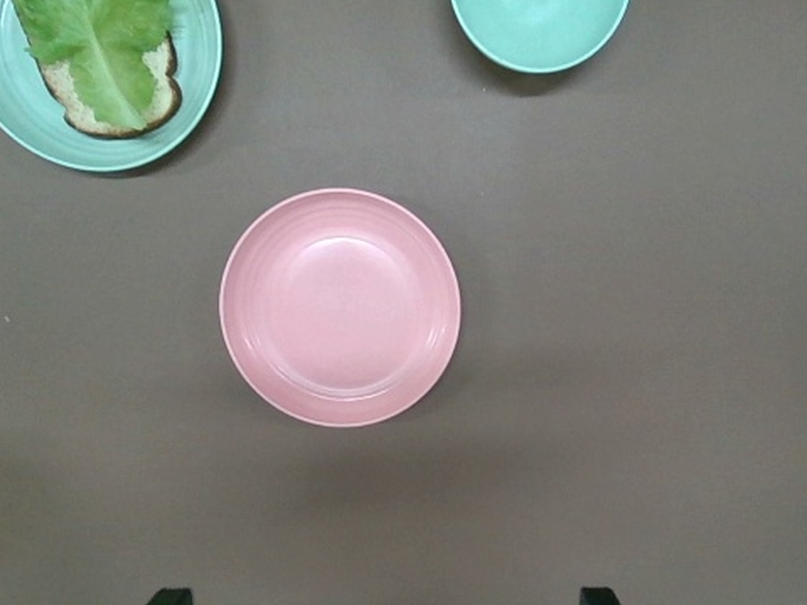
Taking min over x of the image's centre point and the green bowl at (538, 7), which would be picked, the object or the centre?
the centre
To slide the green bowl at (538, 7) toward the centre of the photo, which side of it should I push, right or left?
right
